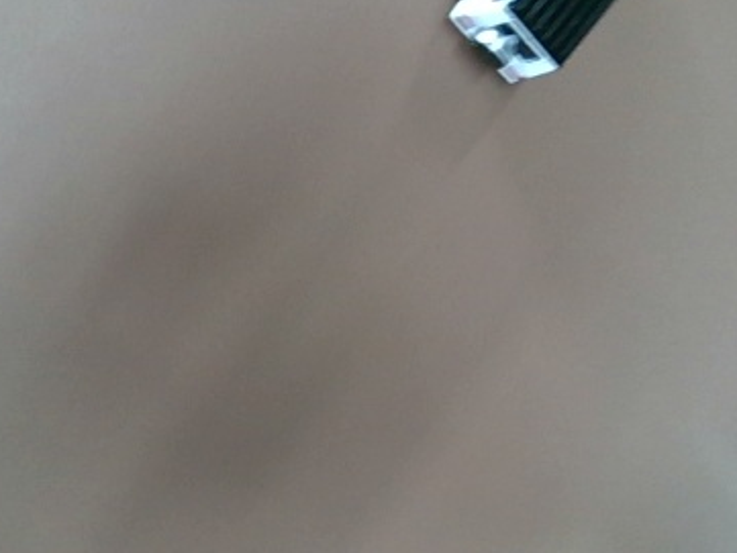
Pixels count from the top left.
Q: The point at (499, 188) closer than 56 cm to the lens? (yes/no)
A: Yes
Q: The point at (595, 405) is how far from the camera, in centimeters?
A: 49.0 cm
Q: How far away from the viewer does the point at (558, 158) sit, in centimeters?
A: 43.9 cm
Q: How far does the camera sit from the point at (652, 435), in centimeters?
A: 51.3 cm
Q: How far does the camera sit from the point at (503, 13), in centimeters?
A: 35.2 cm
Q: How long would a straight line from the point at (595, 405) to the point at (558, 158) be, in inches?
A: 6.1 in
